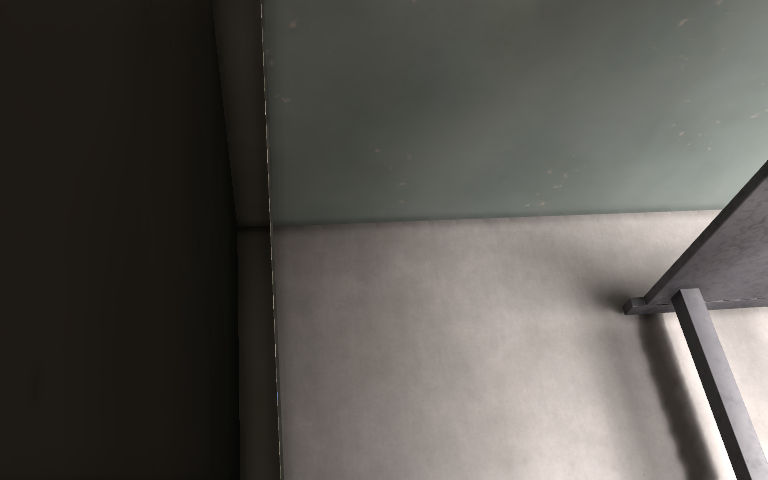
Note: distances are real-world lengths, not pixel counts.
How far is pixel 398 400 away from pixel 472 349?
0.874 ft

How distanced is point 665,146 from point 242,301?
1295mm

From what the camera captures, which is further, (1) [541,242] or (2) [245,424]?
(1) [541,242]

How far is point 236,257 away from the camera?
6.667 feet

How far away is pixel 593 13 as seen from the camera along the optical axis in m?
1.59

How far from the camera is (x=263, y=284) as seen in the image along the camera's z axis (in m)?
2.06

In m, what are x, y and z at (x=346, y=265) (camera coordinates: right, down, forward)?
(-0.112, 0.076, 2.121)

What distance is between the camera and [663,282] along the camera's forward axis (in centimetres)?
199.0

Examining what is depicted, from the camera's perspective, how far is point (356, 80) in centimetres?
167.7

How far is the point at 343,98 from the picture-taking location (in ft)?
5.66

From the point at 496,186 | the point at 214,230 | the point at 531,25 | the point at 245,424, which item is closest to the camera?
the point at 214,230

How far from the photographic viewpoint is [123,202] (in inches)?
19.39

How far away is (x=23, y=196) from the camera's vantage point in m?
0.29

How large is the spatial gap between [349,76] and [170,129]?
964 millimetres

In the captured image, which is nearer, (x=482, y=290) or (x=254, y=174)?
(x=254, y=174)

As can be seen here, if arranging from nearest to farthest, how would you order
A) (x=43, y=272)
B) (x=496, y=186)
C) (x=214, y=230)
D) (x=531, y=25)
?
(x=43, y=272) < (x=214, y=230) < (x=531, y=25) < (x=496, y=186)

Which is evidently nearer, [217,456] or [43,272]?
[43,272]

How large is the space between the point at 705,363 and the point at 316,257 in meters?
1.12

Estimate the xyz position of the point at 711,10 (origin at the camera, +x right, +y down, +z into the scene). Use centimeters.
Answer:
(74.7, -52.4, 162.1)

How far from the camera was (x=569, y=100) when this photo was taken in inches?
72.00

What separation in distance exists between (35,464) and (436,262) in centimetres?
189.3

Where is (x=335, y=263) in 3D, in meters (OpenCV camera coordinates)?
(-0.145, 0.070, 2.121)

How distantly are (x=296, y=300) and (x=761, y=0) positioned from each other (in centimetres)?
138.9
